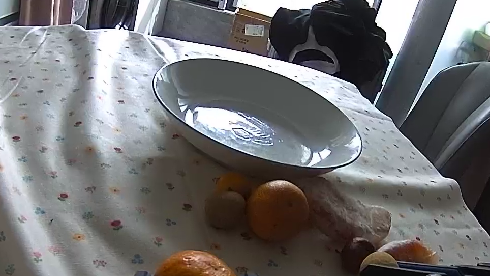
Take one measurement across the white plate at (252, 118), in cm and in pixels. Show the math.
True size: about 19.5 cm
Edge pixels: (154, 91), (360, 152)
Apparent size = sqrt((360 - 154)^2 + (152 - 91)^2) = 215 px
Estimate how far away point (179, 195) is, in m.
0.28
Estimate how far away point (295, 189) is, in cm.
25.2
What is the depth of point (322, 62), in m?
1.22
